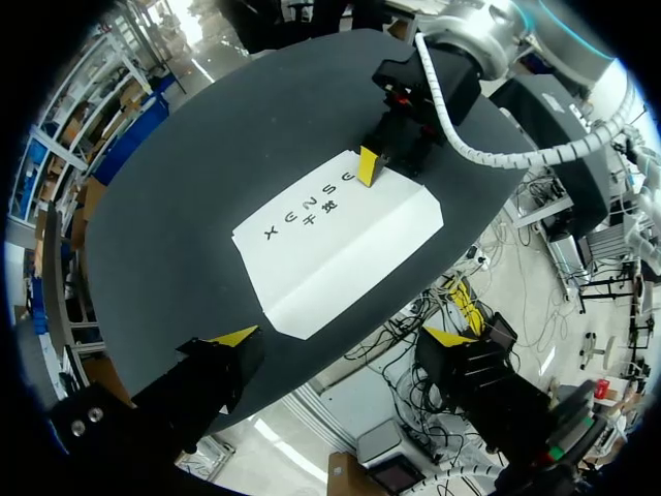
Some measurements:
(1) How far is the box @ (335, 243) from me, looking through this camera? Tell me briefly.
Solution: Somewhere near 0.193 m.
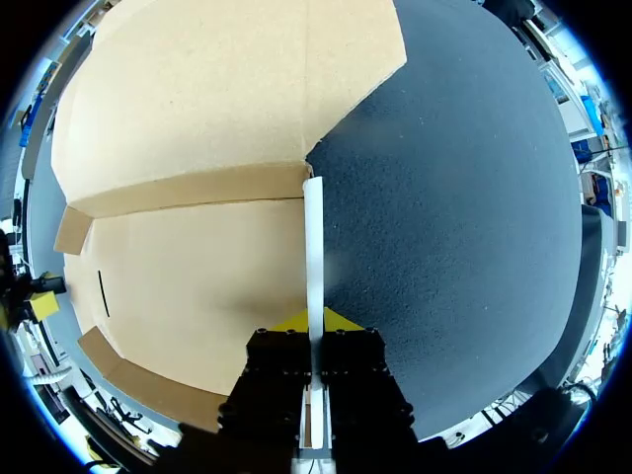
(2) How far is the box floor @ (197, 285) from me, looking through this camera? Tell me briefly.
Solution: Somewhere near 0.103 m.
